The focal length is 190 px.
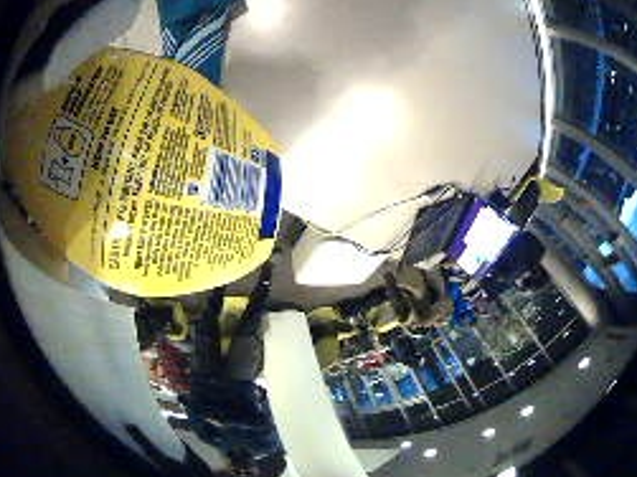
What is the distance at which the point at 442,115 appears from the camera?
12.52 inches

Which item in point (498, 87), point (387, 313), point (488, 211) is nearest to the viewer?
point (498, 87)

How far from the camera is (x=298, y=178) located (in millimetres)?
369

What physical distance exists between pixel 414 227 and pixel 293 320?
2273mm

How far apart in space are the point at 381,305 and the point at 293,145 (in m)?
3.491

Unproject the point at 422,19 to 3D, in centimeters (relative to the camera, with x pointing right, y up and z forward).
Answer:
(18.4, 36.8, 15.0)

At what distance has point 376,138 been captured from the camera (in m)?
0.333

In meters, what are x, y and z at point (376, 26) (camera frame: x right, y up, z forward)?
(0.088, 0.324, 0.166)

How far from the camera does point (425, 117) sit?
316 mm

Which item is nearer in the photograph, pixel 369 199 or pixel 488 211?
pixel 369 199

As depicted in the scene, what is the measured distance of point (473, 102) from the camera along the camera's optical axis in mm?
304

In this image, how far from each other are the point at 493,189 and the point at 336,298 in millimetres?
2427

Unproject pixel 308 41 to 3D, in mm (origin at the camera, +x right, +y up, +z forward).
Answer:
(-24, 278, 179)

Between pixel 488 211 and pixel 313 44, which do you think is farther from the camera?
pixel 488 211

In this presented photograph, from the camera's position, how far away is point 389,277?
2123 mm

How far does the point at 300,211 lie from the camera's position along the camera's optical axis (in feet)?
1.438

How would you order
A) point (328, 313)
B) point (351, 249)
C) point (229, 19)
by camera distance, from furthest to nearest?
point (328, 313), point (351, 249), point (229, 19)

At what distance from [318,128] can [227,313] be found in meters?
2.433

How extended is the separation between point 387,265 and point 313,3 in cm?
254.4

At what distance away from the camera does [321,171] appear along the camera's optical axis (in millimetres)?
366

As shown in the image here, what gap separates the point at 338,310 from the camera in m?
3.007

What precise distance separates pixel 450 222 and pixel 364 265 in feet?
2.779

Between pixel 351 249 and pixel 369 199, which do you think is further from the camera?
pixel 351 249
